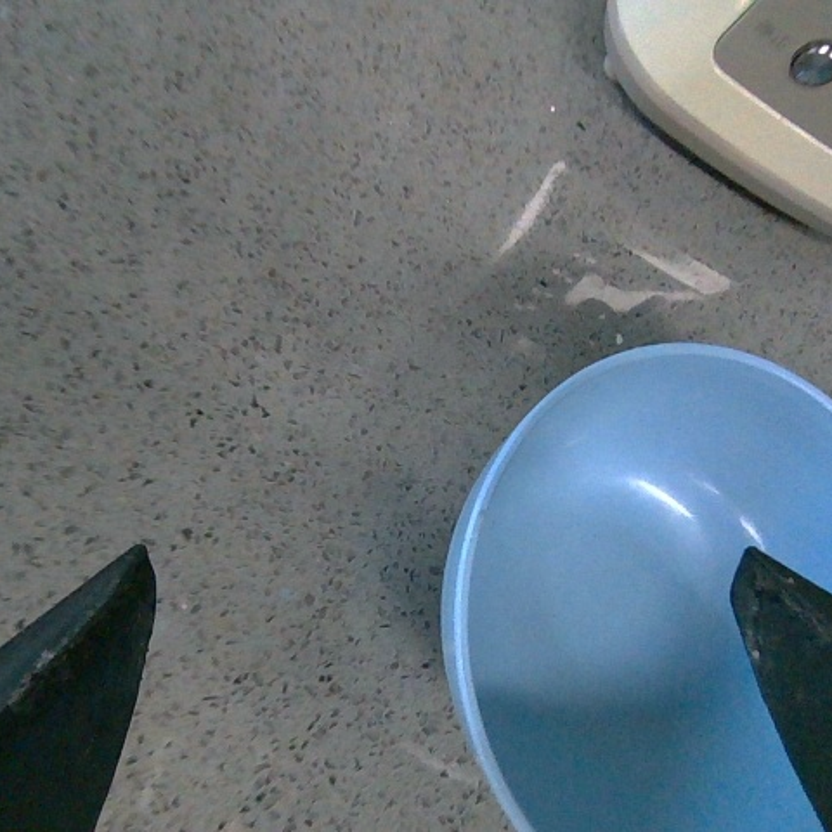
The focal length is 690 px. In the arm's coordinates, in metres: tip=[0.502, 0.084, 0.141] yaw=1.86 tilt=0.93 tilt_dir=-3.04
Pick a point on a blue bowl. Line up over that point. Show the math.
Blue bowl: pixel (612, 711)
Spot straight below the gripper: (310, 632)
Gap right in the image ≈ 0.087 m
Gap up in the image ≈ -0.019 m
Image right, in the arm's axes = (cos(yaw), sin(yaw)) = (cos(1.86), sin(1.86)) = (-0.285, 0.958)
Image up, in the arm's axes = (-sin(yaw), cos(yaw)) = (-0.958, -0.285)
Move = gap right · image right + gap up · image up = 0.087 · (-0.285, 0.958) + (-0.019) · (-0.958, -0.285) = (-0.007, 0.089) m
New position = tip + move = (0.502, 0.084) + (-0.007, 0.089) = (0.495, 0.173) m
Distance to move = √((-0.007)² + 0.089²) = 0.089 m
Already lined up (within 0.02 m)? 0.089 ≥ 0.02, so no
